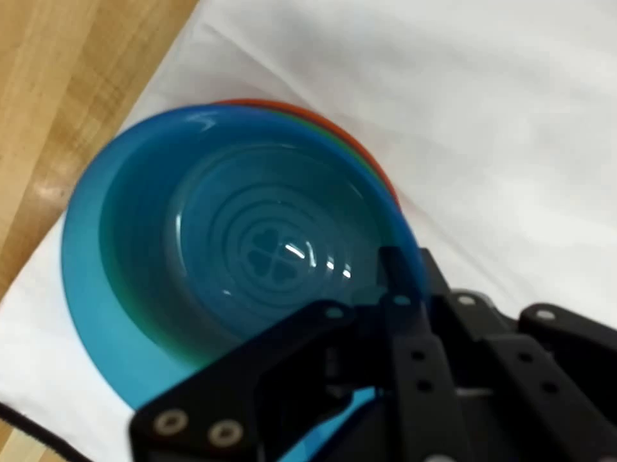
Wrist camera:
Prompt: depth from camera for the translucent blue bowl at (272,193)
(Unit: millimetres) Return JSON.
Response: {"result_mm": 206}

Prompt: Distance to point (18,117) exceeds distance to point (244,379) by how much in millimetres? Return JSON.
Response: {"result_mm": 150}

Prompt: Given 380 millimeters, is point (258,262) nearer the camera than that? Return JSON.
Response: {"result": true}

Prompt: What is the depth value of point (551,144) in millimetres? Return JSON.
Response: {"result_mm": 205}

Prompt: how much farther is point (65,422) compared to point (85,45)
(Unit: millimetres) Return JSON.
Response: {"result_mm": 95}

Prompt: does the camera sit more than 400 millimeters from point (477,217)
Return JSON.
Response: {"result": false}

